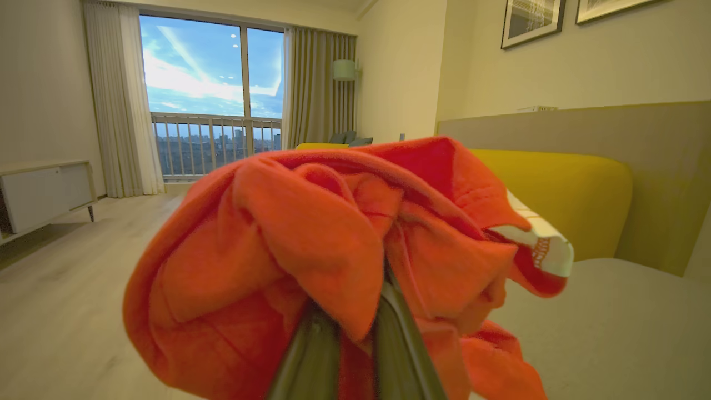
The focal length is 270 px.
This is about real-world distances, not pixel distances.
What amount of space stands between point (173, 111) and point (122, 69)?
2.180ft

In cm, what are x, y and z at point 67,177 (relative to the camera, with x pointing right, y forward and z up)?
(-206.3, 191.7, 17.0)

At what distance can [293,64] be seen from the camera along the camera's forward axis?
3616 millimetres

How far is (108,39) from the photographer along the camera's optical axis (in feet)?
9.312

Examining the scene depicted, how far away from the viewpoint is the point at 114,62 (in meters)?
2.905

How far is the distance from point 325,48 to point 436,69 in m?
2.033

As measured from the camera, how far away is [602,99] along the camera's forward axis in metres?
1.441

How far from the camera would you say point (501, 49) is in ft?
6.603

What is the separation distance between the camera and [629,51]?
131.4 centimetres

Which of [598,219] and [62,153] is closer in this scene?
[598,219]

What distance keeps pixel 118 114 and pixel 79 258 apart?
7.190 ft

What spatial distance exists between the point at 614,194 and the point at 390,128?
2312 mm

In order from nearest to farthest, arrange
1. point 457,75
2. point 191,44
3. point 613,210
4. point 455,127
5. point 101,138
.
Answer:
point 613,210
point 455,127
point 457,75
point 101,138
point 191,44

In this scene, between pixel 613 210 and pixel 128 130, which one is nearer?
pixel 613 210

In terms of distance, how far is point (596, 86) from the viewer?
146.3 centimetres

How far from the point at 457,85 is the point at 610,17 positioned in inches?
40.92

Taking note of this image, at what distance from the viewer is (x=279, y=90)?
390.4 cm

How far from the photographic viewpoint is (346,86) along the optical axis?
390.3 cm

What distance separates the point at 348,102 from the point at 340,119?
26.7 cm

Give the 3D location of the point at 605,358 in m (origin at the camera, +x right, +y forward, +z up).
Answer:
(0.407, 0.435, -0.256)

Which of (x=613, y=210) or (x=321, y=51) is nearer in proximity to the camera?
(x=613, y=210)

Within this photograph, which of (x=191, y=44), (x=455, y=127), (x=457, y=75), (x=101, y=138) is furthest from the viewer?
(x=191, y=44)

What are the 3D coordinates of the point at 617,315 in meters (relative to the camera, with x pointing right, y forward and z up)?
(0.537, 0.548, -0.233)
